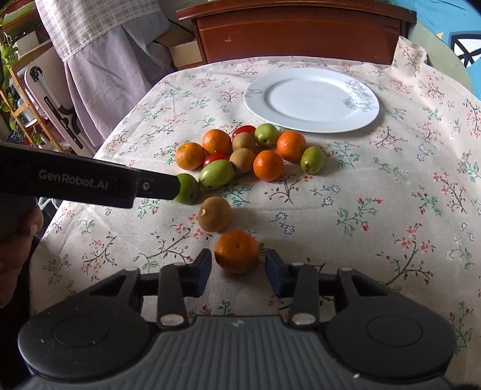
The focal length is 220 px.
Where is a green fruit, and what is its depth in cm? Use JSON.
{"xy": [218, 174], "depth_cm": 20.9}
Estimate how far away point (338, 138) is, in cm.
23.9
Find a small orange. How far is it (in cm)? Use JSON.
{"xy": [236, 249], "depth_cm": 15.5}
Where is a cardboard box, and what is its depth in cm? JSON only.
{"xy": [179, 41], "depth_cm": 58.9}
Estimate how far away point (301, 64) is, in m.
0.360
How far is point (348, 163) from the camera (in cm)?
21.5
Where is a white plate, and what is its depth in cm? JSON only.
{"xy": [304, 99], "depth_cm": 29.8}
